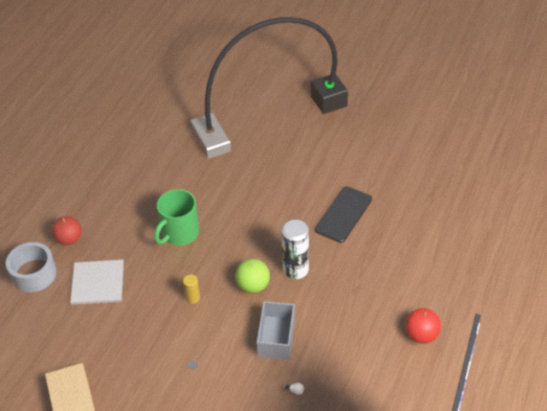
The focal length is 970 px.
What's the range from the camera to the can at (295,248)? Use meters. Return JSON.
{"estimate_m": 1.92}
What's the distance from my viewpoint to point (163,286)? Use meters. Return JSON.
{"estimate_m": 2.00}
How do point (33,140) and point (284,249) compare, which is closer to the camera? Return JSON.
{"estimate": "point (284,249)"}
Judging from the image, how far is the phone at (344,214) from the cylinder at (191,288)? Use meters. Return JSON.
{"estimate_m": 0.39}
Depth estimate for the cylinder at (191,288), please. Use meters. Return JSON.
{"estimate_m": 1.93}
